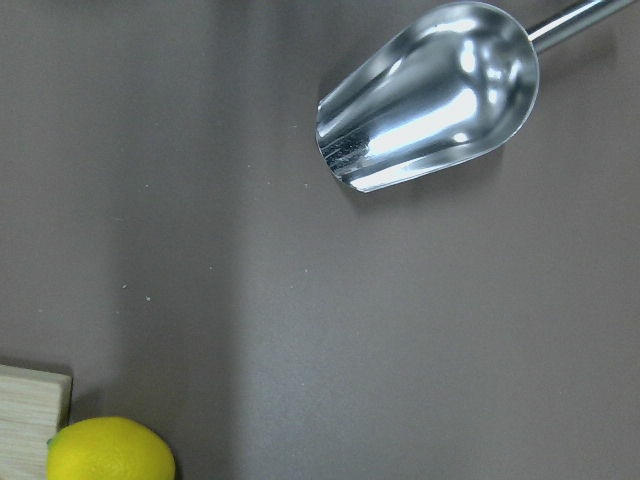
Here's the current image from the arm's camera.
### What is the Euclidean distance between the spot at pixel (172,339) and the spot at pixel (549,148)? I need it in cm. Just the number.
31.5

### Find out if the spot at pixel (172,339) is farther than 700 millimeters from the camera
no

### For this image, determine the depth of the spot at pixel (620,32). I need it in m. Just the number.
0.336

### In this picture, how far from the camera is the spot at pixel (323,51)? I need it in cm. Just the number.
33.2

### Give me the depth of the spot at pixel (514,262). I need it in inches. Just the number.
13.7

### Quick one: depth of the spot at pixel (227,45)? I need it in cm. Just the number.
33.0

